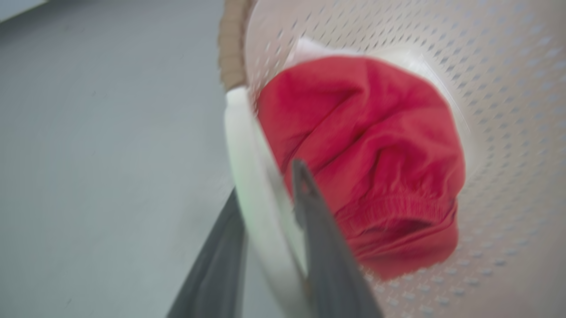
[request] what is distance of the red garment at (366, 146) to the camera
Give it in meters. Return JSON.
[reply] {"estimate_m": 0.185}
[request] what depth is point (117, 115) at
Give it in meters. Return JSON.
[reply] {"estimate_m": 0.245}
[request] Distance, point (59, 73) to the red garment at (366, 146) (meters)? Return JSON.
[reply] {"estimate_m": 0.347}
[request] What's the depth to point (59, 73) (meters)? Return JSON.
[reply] {"estimate_m": 0.239}
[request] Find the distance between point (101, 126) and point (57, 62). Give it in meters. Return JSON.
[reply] {"estimate_m": 0.096}
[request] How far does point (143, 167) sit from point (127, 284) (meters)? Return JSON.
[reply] {"estimate_m": 0.126}
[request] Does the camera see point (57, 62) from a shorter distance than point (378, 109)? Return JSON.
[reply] {"estimate": false}
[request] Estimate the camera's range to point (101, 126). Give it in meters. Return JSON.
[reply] {"estimate_m": 0.240}
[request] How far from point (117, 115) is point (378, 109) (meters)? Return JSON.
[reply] {"estimate_m": 0.284}
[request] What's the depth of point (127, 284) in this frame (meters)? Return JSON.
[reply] {"estimate_m": 0.220}
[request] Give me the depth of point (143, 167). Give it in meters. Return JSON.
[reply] {"estimate_m": 0.242}
